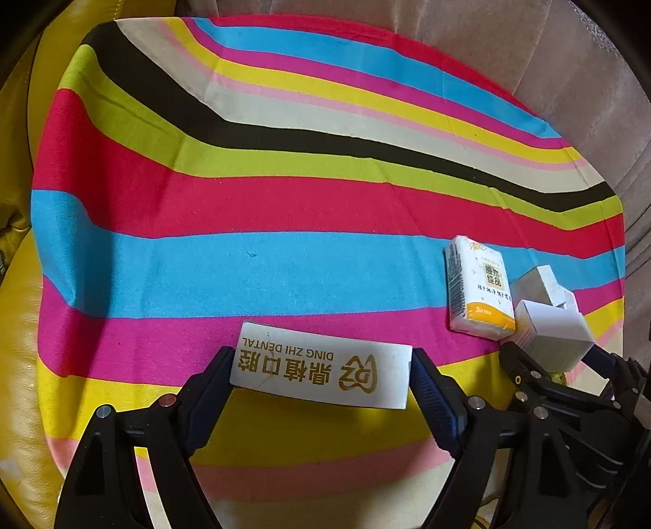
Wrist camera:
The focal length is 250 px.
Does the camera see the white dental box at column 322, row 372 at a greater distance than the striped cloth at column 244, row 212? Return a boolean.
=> false
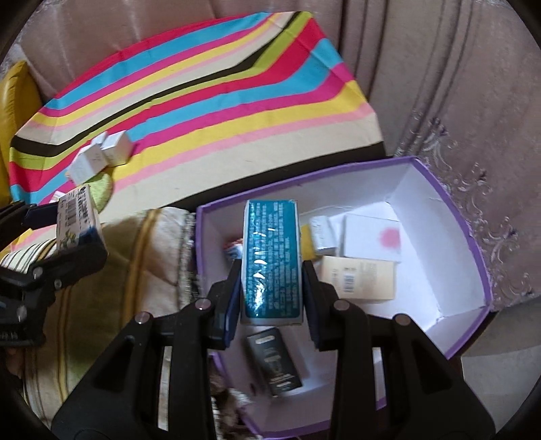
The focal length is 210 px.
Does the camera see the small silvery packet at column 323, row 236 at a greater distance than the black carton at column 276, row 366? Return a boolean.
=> true
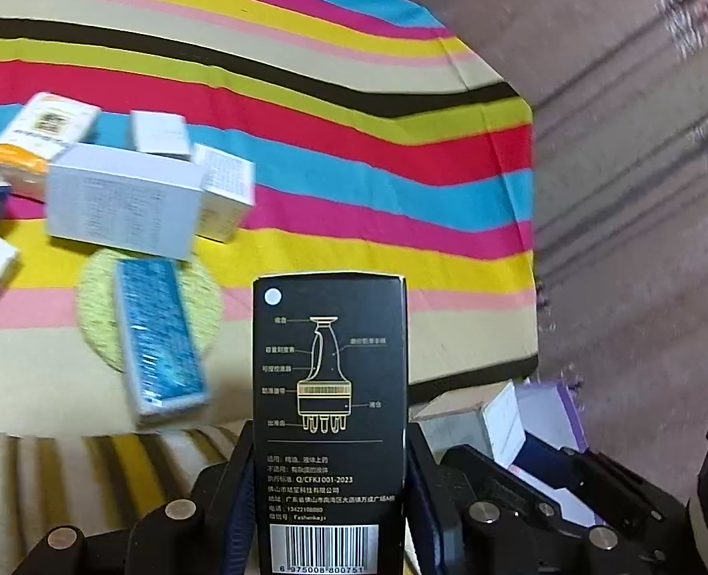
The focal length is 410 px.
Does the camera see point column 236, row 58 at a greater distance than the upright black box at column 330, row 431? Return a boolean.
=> true
